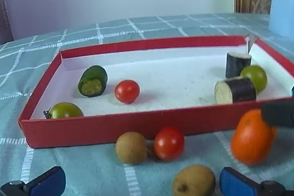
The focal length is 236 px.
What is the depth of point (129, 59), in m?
0.35
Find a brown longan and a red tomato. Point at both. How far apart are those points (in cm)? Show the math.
Brown longan: pixel (194, 185), depth ~ 14.2 cm
Red tomato: pixel (168, 144), depth ~ 18.0 cm
Offset across the image ~ 2.5 cm
Depth offset = 18.0 - 14.2 = 3.8 cm
Distance = sqrt(offset across the image**2 + depth offset**2) = sqrt(2.5**2 + 3.8**2) = 4.5 cm
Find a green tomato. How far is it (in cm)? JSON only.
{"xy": [65, 111], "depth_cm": 20.4}
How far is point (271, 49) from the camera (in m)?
0.31
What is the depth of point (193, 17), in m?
0.64
